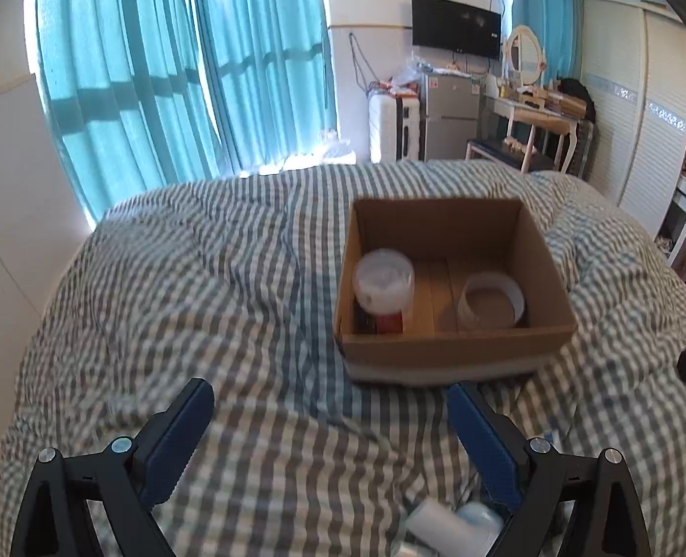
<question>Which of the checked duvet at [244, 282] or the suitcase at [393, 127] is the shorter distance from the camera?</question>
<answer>checked duvet</answer>
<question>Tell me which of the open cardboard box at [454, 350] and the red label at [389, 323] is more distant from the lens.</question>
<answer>red label</answer>
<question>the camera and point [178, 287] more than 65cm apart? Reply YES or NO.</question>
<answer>NO.</answer>
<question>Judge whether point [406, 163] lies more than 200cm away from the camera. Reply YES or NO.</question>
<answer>NO.</answer>
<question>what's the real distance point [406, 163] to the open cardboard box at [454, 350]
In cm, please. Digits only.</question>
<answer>53.2</answer>
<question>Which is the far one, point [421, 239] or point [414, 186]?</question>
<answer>point [414, 186]</answer>
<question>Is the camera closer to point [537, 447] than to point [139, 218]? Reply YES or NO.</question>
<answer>YES.</answer>
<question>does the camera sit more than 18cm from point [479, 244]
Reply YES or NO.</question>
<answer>YES.</answer>
